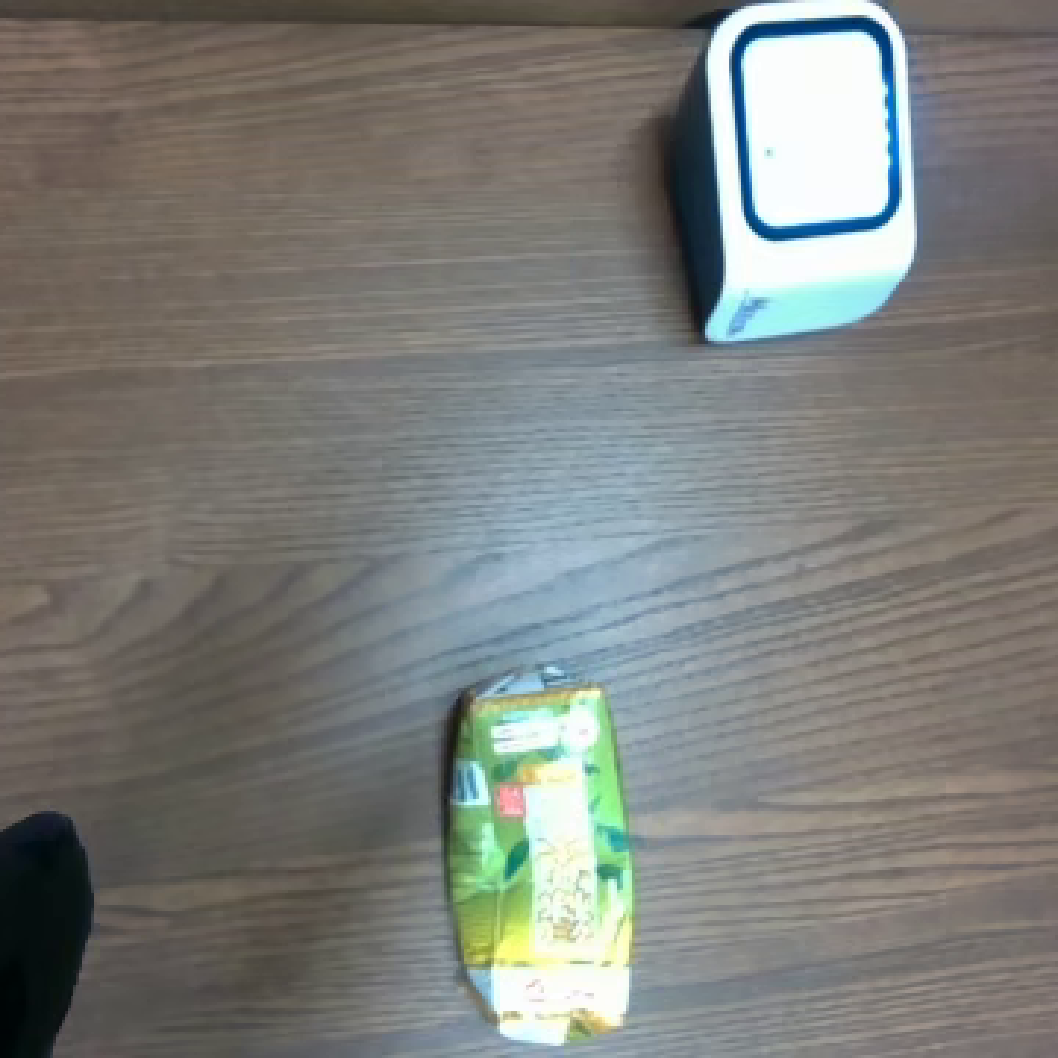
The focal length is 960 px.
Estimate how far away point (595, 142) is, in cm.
45.7
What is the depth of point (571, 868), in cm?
37.0
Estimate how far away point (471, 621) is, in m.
0.41
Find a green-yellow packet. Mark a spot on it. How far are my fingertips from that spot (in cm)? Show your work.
Where the fingertips would meet: pixel (567, 870), depth ~ 9.5 cm
Green-yellow packet: pixel (542, 871), depth ~ 37.0 cm
Ahead = object depth - fingertip depth = 37.0 - 9.5 = 27.5 cm
Right of the fingertips ~ -1.3 cm
Down from the fingertips ~ 9.8 cm
Distance = sqrt(ahead**2 + right**2 + down**2) = sqrt(27.5**2 + (-1.3)**2 + 9.8**2) = 29.2 cm
